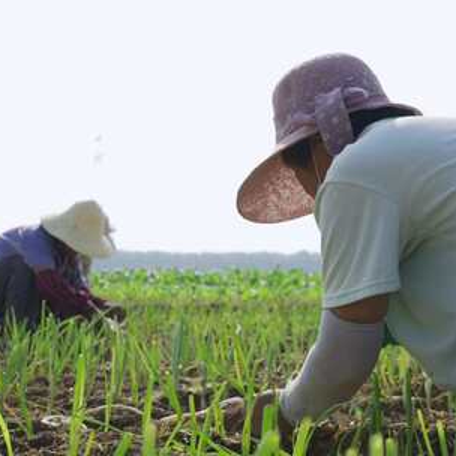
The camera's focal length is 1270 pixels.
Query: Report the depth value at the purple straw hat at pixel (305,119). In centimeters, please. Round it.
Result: It's roughly 238 centimeters from the lens.
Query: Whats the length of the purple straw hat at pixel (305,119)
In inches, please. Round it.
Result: close to 15 inches
